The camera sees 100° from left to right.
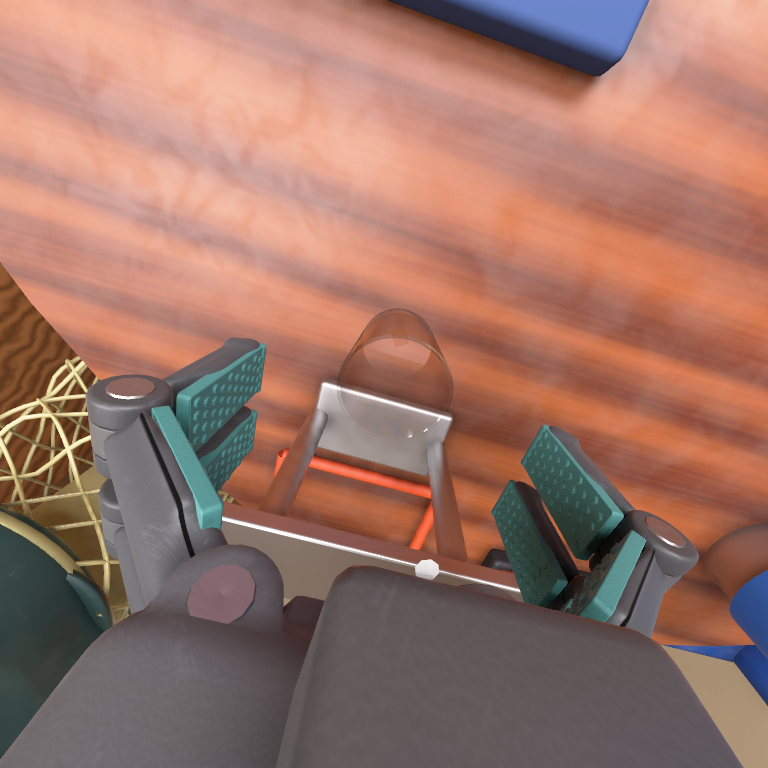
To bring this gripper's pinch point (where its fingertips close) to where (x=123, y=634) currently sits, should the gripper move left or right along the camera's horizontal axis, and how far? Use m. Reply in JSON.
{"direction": "left", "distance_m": 0.032}

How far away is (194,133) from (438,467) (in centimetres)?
29.0

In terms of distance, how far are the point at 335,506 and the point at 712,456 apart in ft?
1.187

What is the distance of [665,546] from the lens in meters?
0.078

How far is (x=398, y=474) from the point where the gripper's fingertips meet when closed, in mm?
197

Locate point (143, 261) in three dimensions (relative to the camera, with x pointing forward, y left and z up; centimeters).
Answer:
(24.5, 18.6, 9.5)

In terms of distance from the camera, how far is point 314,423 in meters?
0.257

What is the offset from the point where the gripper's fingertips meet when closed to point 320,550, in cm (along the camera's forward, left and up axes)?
(1.6, 3.3, -5.7)

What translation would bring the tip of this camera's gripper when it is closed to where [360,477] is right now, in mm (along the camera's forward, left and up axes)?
(174, 26, -69)

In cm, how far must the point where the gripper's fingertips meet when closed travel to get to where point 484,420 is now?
17.7

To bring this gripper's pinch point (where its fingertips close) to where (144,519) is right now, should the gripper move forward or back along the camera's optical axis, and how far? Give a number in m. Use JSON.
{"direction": "back", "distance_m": 0.080}

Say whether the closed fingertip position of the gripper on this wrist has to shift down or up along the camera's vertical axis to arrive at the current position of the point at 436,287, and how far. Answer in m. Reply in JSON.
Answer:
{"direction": "up", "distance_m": 0.096}

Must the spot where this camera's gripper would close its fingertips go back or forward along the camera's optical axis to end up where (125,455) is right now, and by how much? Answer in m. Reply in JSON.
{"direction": "back", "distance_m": 0.070}

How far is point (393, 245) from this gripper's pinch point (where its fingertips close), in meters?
0.156

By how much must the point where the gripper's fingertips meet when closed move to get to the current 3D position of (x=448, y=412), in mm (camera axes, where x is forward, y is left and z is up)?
(151, -55, -4)

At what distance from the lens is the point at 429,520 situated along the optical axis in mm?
326

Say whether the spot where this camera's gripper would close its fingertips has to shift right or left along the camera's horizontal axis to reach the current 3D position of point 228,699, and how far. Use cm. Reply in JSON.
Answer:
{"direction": "left", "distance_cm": 1.9}

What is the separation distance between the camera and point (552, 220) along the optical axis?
8.60 inches

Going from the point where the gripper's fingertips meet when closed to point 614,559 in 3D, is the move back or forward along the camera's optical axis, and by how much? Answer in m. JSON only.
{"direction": "back", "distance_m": 0.063}

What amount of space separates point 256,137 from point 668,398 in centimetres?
37.3
